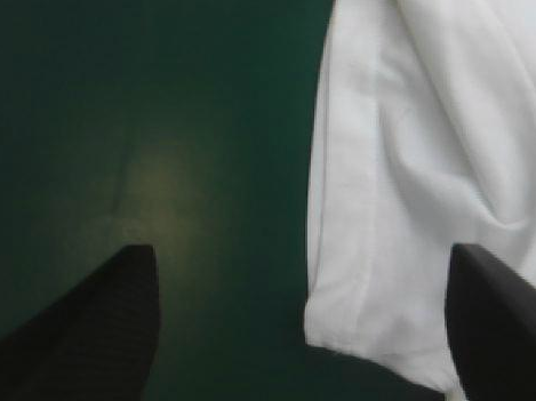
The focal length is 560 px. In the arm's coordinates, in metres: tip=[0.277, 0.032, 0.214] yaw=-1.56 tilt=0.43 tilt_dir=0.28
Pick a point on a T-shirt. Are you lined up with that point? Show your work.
T-shirt: at (494, 109)
Where the gripper would land: (339, 218)
Offset right in the image ~ 0.070 m
Offset up in the image ~ 0.047 m
Image right, in the arm's axes = (cos(yaw), sin(yaw)) = (cos(-1.56), sin(-1.56)) = (0.011, -1.000)
Image up, in the arm's axes = (-sin(yaw), cos(yaw)) = (1.000, 0.011)
Move = offset right * image right + offset up * image up = 0.070 * (0.011, -1.000) + 0.047 * (1.000, 0.011) = (0.048, -0.069) m
Target = tip + move = (0.277, 0.032) + (0.048, -0.069) = (0.325, -0.037) m
Length of the move = sqrt(0.048**2 + (-0.069)**2) = 0.084 m
Lined up (within 0.02 m)? 0.084 >= 0.02, so no
